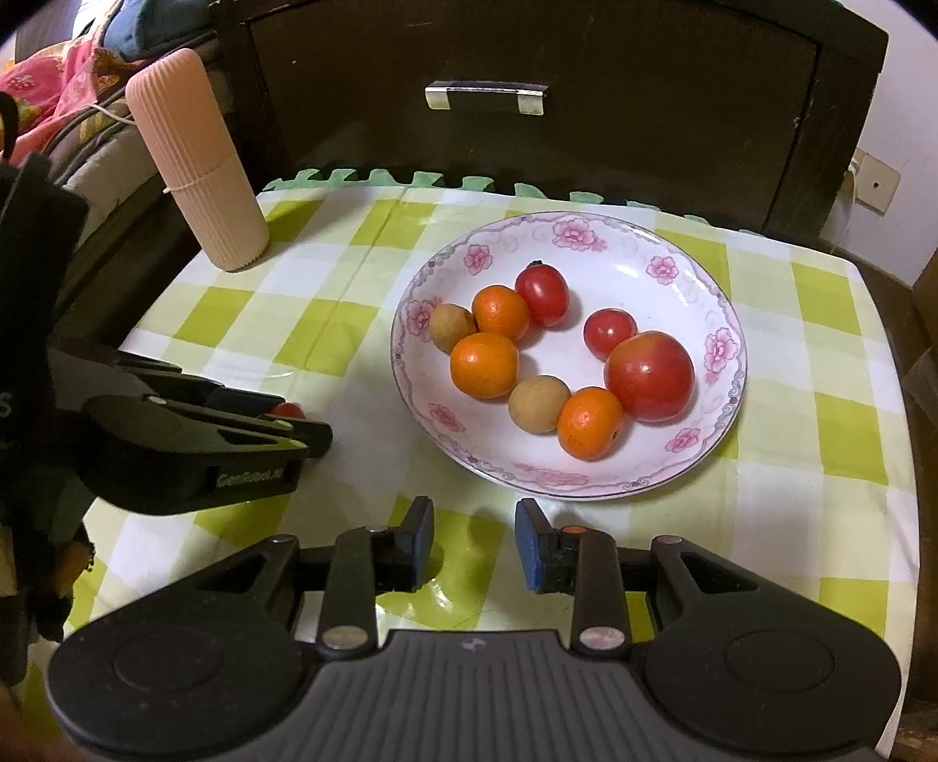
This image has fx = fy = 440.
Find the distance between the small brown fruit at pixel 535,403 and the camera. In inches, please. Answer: 7.8 in
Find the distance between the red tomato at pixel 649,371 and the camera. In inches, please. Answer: 7.2 in
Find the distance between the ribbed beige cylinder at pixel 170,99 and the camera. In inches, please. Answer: 6.9 in
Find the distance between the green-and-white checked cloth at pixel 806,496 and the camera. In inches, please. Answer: 7.1 in
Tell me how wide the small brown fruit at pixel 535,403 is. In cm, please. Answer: 2.4 cm
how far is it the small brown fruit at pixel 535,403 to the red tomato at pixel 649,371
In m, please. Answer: 0.054 m
